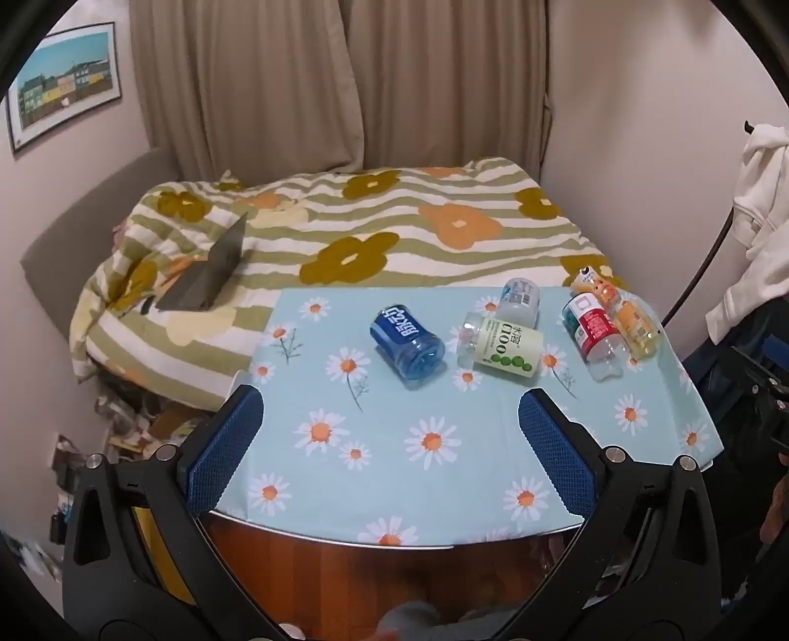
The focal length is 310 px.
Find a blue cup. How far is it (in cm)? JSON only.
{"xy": [407, 341], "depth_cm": 35.9}
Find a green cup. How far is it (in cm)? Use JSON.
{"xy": [501, 346], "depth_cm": 35.4}
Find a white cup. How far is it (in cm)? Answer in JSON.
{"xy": [518, 301], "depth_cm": 40.0}
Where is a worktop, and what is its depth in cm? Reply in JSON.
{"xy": [395, 474], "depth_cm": 29.7}
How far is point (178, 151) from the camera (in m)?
1.26
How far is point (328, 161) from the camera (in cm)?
142.9
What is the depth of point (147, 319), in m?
0.74
